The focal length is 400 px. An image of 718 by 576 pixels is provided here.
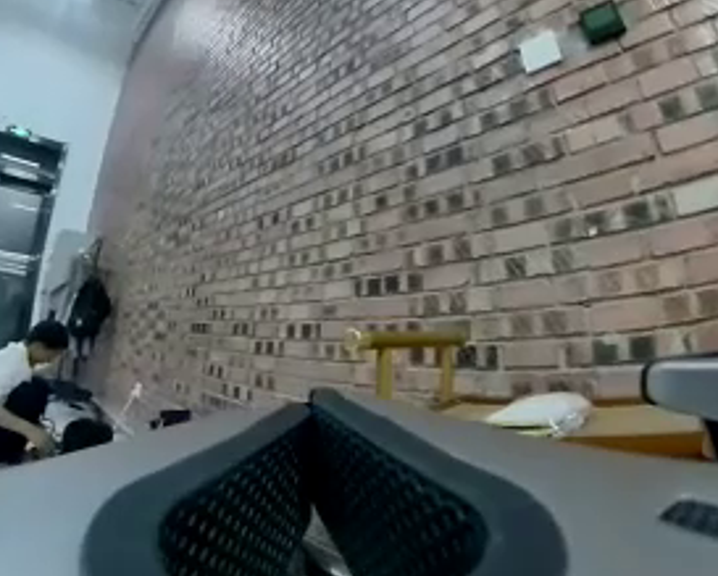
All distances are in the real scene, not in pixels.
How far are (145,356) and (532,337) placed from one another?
7.230 feet

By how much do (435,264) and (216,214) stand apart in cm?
125.2

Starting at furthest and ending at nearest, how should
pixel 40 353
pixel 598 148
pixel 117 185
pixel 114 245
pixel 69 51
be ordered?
pixel 69 51
pixel 117 185
pixel 114 245
pixel 40 353
pixel 598 148

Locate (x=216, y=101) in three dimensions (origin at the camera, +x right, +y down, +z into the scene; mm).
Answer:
(-832, -1088, 2064)

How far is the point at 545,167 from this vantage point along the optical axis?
2.630 feet

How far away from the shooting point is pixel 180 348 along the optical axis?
1.915m

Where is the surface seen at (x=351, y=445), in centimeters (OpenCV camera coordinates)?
(-0.1, 3.5, 8.7)

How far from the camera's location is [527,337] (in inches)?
31.86

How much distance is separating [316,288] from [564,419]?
3.004 ft

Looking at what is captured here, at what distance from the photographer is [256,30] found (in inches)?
73.17

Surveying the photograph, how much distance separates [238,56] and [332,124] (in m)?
1.178

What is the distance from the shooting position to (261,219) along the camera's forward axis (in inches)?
60.50

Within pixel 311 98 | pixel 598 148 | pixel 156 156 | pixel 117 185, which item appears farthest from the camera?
pixel 117 185

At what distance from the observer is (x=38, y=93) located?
13.366 ft

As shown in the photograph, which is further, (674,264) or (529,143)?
(529,143)

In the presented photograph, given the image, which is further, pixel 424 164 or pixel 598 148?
pixel 424 164

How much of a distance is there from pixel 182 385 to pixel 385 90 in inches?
63.52

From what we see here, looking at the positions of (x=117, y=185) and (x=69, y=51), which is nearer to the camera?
(x=117, y=185)

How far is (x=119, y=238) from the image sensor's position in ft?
10.318

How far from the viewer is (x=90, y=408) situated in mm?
2968

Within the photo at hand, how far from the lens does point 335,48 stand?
133.9 centimetres

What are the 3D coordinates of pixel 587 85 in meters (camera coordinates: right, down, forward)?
(0.505, -0.408, 0.732)

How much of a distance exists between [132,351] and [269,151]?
5.761 feet
